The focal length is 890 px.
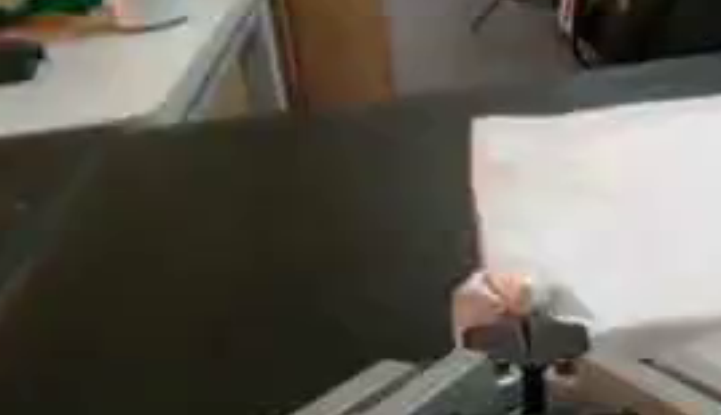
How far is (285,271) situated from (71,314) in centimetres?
9.0

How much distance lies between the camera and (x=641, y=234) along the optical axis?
360 mm

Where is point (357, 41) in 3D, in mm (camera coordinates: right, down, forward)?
(-2, -428, 2269)

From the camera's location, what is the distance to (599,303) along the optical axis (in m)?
0.325

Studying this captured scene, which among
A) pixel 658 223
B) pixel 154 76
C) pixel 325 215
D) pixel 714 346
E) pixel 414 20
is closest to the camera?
pixel 714 346

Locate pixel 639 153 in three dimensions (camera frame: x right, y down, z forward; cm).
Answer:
(13.8, -2.6, 42.3)

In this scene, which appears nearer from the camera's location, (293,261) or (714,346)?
(714,346)

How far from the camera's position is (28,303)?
1.337ft

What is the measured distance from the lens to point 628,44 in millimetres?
1555

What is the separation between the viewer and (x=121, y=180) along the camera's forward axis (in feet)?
1.675

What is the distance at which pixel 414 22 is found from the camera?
11.722ft

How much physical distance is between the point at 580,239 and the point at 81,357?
202 mm

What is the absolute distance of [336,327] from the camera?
34.8 centimetres

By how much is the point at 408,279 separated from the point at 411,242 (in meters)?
0.030

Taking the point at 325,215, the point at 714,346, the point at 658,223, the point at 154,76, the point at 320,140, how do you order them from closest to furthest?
1. the point at 714,346
2. the point at 658,223
3. the point at 325,215
4. the point at 320,140
5. the point at 154,76

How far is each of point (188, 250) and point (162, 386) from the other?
10.1cm

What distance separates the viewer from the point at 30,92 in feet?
2.299

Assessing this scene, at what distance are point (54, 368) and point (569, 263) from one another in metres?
0.202

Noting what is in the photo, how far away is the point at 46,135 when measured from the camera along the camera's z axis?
59.8 centimetres

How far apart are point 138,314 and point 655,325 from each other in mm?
209

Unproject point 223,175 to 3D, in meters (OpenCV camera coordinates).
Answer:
(-0.072, -0.018, 0.495)

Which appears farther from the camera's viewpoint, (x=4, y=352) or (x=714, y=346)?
(x=4, y=352)

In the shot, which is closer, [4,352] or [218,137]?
[4,352]
